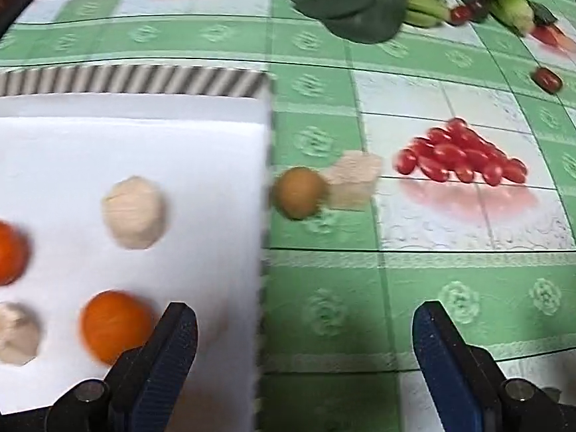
Operator: In a 1x2 grid whose cells are indexed by increasing x, which cell contains the white tray at (30, 149), column 1 or column 0?
Robot: column 0
Operator: Sweeping your eyes across from the right edge, would the white tray at (30, 149) be seen before or after the midpoint?
Robot: after
